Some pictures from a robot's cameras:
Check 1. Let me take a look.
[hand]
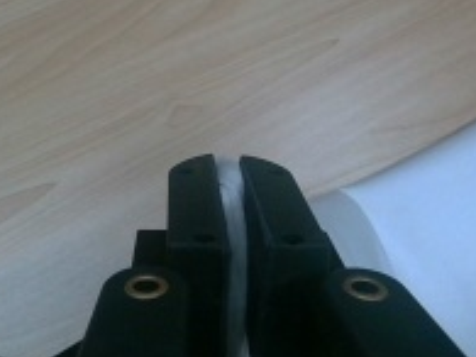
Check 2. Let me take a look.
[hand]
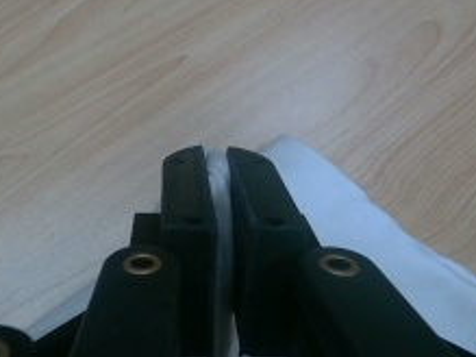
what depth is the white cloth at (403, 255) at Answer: 193mm
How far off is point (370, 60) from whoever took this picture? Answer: 243mm
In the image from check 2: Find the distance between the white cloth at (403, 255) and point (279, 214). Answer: 126mm
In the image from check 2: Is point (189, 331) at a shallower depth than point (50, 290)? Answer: yep
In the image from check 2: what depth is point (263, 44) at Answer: 244mm
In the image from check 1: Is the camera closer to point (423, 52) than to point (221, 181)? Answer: nope
